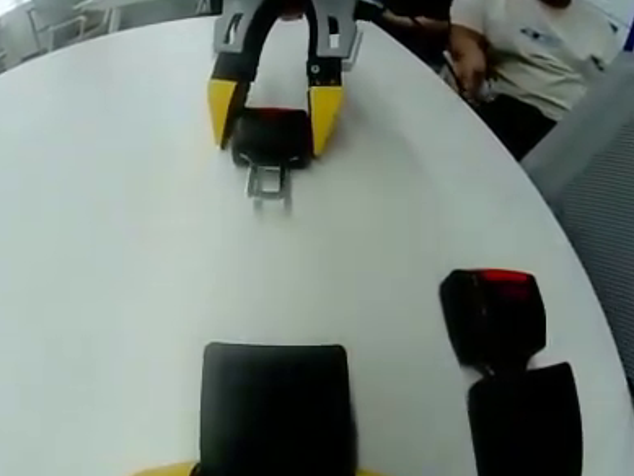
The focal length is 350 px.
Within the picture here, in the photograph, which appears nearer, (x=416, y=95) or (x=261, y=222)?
(x=261, y=222)

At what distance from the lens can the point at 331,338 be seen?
14.9 cm

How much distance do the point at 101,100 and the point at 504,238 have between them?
378 millimetres

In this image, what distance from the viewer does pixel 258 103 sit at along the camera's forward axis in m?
0.286

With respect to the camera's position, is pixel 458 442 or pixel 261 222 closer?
pixel 458 442

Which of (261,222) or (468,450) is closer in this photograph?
(468,450)

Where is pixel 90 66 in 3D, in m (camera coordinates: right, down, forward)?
(-0.300, -0.266, 0.370)

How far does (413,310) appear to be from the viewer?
0.166 meters

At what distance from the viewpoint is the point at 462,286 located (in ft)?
0.503

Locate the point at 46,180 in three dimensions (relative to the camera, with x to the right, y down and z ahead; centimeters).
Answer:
(-19.8, -5.6, 20.0)

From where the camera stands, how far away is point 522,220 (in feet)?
0.774

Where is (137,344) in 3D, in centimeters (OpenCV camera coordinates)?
(-7.9, 4.5, 13.2)

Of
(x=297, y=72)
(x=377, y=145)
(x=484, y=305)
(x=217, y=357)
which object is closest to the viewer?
(x=217, y=357)

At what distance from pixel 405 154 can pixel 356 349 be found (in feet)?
0.558

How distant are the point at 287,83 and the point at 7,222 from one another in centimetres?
27.5

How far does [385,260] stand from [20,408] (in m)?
0.200

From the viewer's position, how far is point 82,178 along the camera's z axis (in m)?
0.202

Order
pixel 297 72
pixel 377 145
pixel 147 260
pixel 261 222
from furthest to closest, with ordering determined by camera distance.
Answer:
pixel 297 72 → pixel 377 145 → pixel 261 222 → pixel 147 260

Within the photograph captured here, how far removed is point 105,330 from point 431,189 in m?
0.218

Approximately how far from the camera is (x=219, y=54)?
0.222 m

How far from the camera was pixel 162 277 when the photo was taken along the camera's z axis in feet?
0.515

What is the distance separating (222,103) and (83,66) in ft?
1.120

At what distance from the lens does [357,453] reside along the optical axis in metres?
0.116
